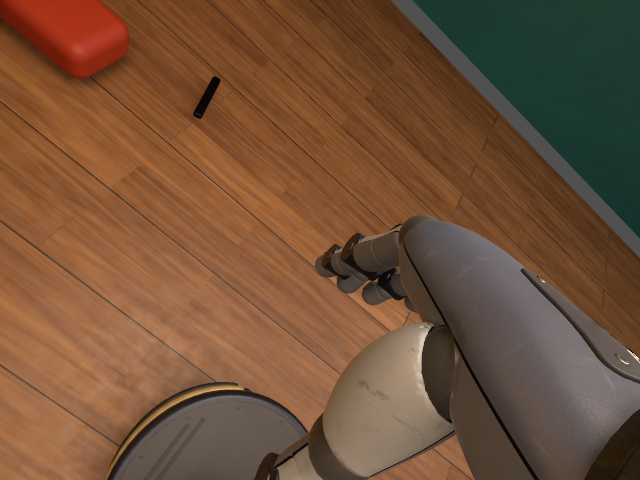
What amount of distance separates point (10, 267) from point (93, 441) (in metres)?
0.539

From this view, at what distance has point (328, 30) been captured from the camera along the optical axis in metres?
2.105

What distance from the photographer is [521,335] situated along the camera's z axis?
81 millimetres

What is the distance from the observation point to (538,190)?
8.383ft

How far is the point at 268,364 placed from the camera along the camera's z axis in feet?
4.438

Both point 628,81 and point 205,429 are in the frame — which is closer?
point 205,429

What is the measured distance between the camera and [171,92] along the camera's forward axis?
60.33 inches

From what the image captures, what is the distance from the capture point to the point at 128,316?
1202 mm

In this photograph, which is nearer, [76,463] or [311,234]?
[76,463]

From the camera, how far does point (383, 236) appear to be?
0.155 metres

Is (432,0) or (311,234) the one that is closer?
(311,234)

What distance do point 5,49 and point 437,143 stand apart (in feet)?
6.388

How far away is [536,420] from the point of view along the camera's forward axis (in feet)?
0.223

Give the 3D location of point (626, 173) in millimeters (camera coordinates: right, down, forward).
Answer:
(2138, -464, 2723)

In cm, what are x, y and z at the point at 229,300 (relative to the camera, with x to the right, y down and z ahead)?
(-31.6, 21.1, 136.4)

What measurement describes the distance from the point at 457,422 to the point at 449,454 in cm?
177.1

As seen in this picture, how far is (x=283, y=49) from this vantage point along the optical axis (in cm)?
189.9

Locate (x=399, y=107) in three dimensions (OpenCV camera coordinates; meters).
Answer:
(0.442, -0.736, 2.168)

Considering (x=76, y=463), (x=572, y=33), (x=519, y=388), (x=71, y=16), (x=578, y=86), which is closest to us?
(x=519, y=388)

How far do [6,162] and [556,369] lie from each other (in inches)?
59.78

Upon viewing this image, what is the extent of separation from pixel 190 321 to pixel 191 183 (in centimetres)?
50.6

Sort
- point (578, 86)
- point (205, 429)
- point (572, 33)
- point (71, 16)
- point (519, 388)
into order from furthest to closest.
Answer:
point (578, 86) → point (572, 33) → point (71, 16) → point (205, 429) → point (519, 388)

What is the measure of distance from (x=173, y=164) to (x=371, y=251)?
1419 mm
